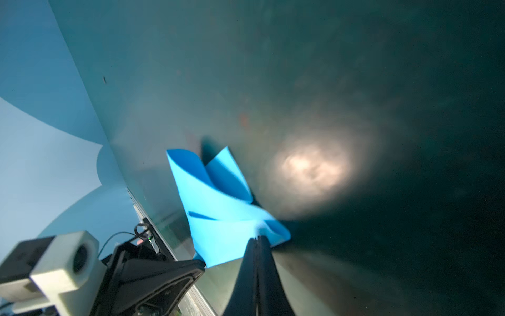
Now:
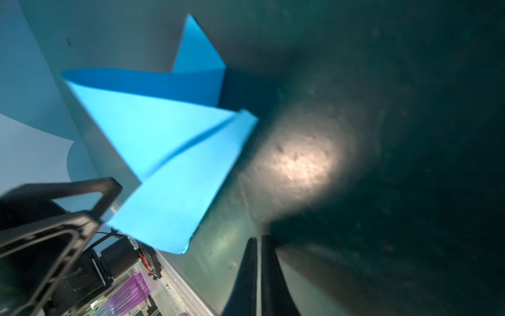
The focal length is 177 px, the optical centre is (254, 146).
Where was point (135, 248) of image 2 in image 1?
[156, 251]
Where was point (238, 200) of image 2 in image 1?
hidden
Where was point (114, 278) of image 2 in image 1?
hidden
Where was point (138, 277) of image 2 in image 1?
hidden
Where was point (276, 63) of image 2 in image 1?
[288, 218]
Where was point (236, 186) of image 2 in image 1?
hidden
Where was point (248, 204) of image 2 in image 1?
hidden
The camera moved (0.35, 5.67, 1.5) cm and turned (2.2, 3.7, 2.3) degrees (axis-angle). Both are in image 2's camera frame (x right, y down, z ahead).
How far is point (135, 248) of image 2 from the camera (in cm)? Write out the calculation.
Match in image 1: (156, 251)
Lens distortion: small, but non-square pixels can throw off triangulation
Depth by eye ≈ 38.5 cm
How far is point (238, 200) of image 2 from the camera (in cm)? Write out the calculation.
Match in image 1: hidden, so can't triangulate
Depth by eye ≈ 10.1 cm
